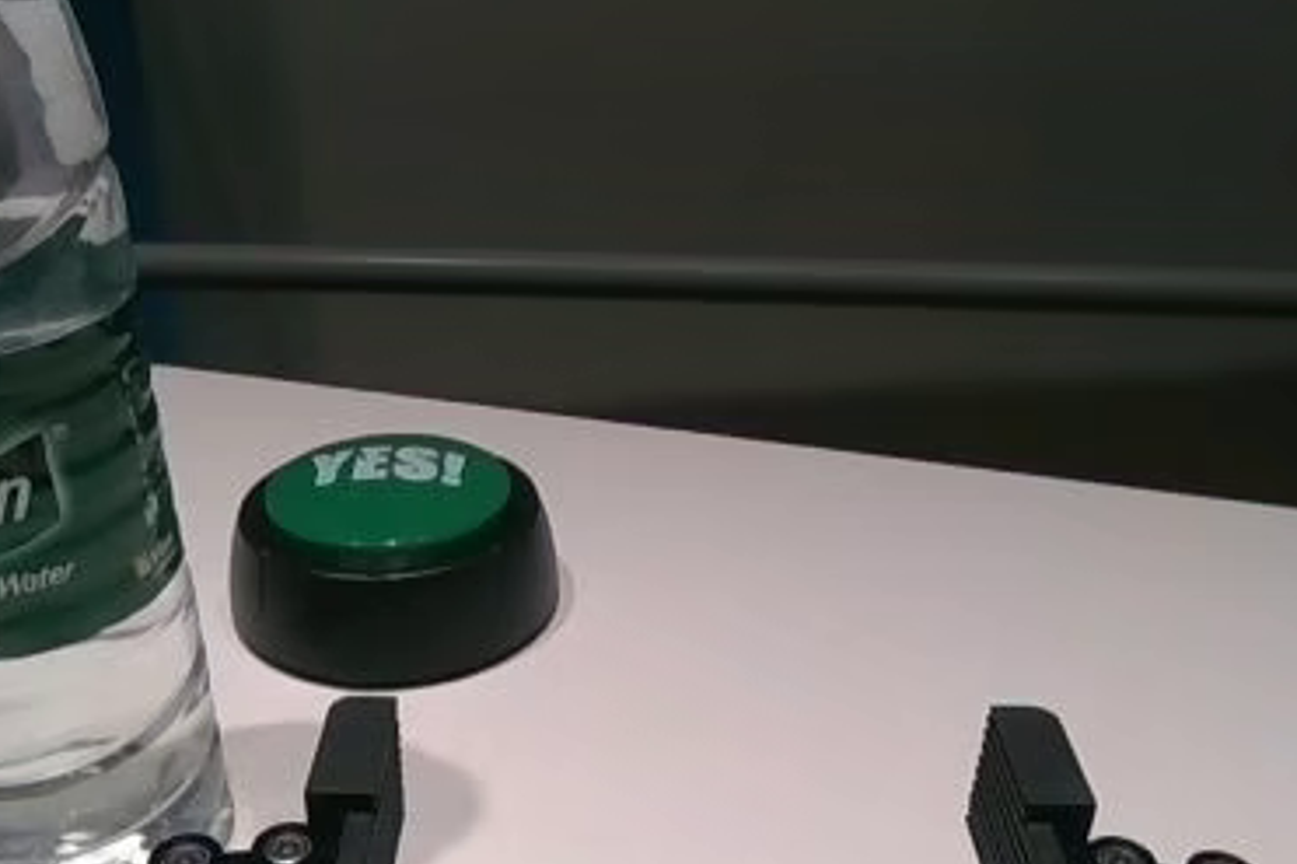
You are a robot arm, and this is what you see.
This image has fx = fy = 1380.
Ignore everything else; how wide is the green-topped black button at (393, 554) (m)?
Around 0.082 m
